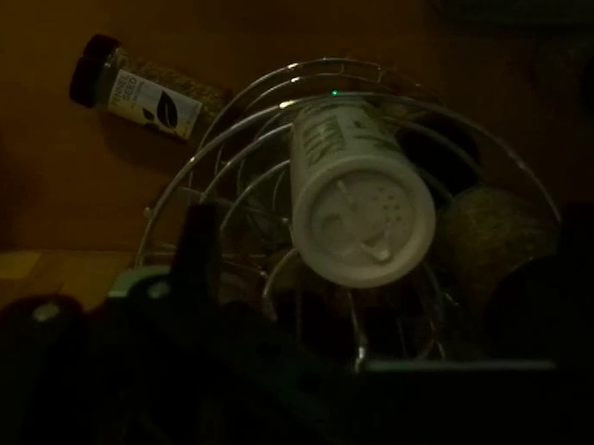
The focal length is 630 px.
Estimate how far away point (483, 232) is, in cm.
23.2
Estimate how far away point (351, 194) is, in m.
0.190
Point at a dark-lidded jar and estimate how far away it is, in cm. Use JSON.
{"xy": [121, 84], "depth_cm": 37.0}
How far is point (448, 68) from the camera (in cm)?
40.3
